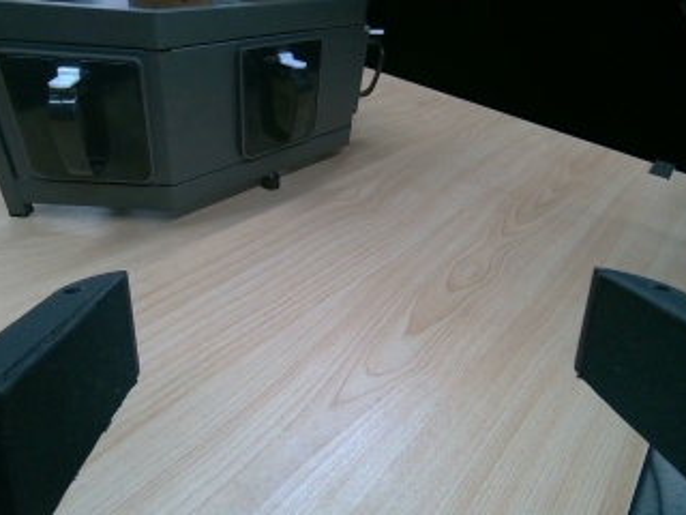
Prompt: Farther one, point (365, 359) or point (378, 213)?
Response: Point (378, 213)

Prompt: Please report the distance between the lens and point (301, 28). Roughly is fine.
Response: 15 in

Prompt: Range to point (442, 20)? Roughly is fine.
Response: 43 in

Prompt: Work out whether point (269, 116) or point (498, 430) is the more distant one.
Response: Point (269, 116)

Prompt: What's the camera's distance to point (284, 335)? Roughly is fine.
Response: 12 in

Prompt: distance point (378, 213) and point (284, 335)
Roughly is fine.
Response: 8 in

